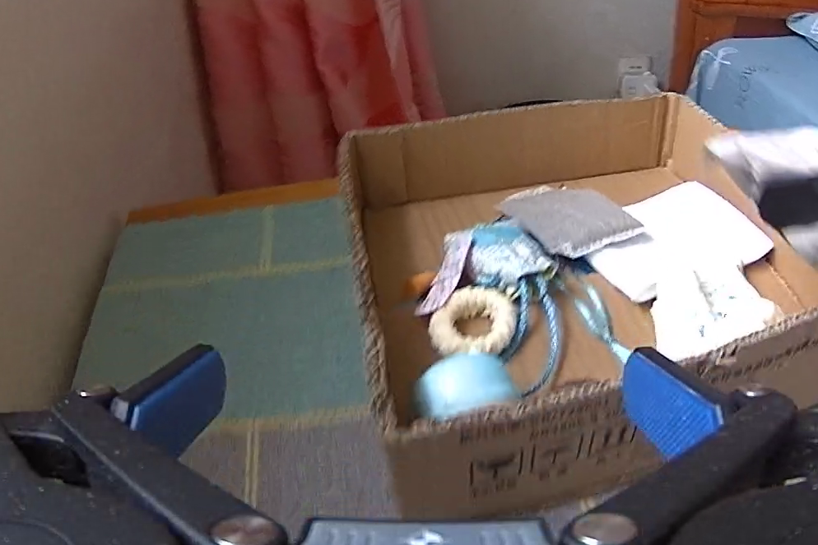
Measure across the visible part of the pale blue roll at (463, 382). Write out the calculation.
Physical span ~ 3.9 cm
Opposite edges: (413, 394), (508, 372)
Apparent span = sqrt((508 - 413)**2 + (394 - 372)**2) = 98 px
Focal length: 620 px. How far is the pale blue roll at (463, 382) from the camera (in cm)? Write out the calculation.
Distance from the camera = focal length * physical span / apparent span = 620 * 3.9 / 98 = 24.7 cm
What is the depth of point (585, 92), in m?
1.36
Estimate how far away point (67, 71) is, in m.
0.38
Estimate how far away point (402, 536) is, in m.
0.06
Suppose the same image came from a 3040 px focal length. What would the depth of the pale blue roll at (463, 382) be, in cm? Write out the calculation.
Distance from the camera = focal length * physical span / apparent span = 3040 * 3.9 / 98 = 121.0 cm
